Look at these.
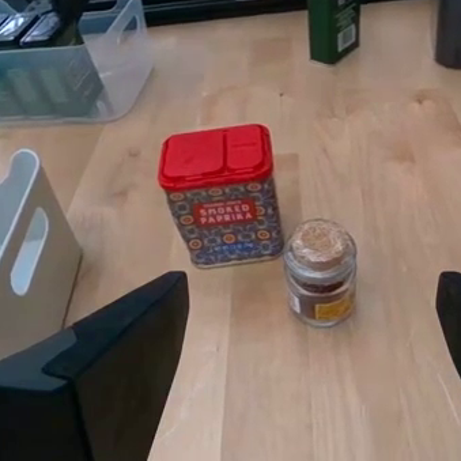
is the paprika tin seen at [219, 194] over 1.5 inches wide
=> Yep.
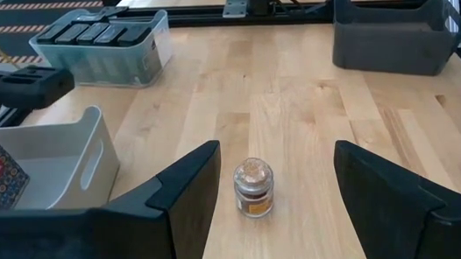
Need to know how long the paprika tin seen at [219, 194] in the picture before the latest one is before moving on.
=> 3.5 inches.
